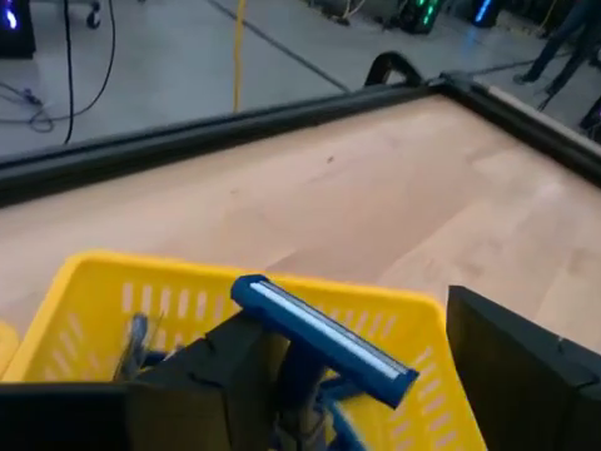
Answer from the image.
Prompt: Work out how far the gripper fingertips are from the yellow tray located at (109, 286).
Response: About 10.3 centimetres

